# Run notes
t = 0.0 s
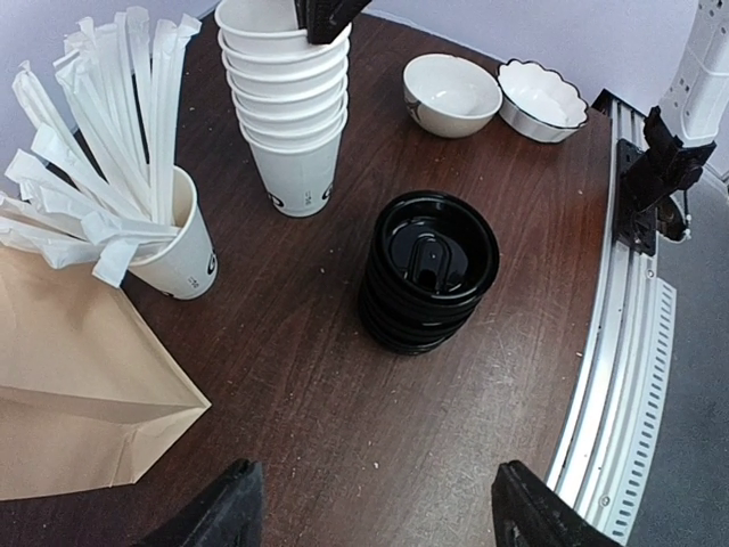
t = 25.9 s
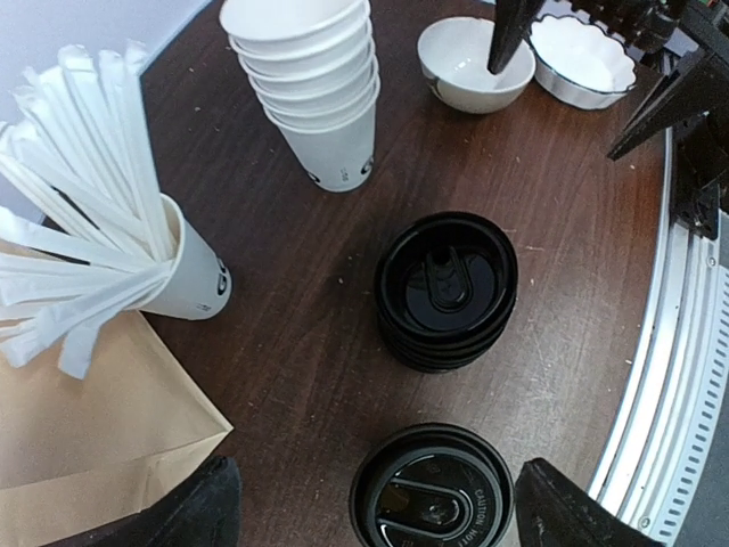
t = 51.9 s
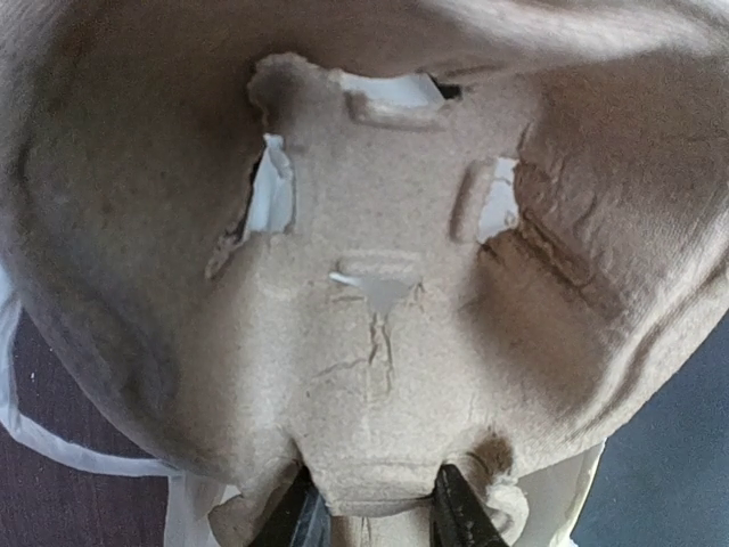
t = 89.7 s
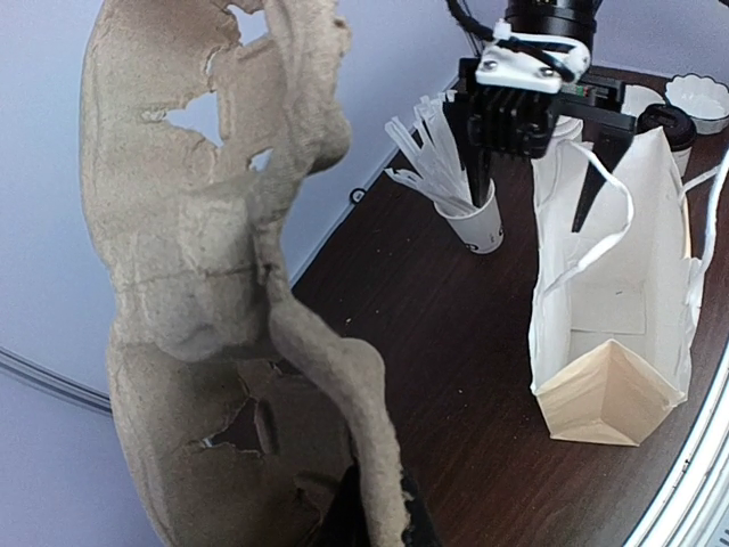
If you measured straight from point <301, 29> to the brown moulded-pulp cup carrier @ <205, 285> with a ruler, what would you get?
2.4 in
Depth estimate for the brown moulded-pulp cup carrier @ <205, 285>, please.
3.3 in
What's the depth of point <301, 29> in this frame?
2.6 in
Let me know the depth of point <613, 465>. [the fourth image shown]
13.7 in
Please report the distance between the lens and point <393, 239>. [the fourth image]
27.1 in
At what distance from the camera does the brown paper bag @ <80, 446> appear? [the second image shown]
5.7 in
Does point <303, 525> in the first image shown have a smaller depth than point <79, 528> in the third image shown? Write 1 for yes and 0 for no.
1
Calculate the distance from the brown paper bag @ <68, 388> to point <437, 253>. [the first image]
9.4 in
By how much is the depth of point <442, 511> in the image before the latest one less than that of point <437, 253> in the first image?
7.7 in
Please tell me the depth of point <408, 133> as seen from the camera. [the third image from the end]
14.5 in
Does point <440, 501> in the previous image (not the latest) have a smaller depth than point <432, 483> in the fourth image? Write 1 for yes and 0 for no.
1
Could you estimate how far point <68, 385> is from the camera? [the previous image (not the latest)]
14.0 in
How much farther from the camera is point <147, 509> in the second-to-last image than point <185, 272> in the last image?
9.7 in
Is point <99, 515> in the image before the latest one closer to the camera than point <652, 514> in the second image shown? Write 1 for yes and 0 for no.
0
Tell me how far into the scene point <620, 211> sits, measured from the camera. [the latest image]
10.6 in
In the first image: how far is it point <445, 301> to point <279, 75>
6.9 in
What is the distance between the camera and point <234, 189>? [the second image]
14.4 in
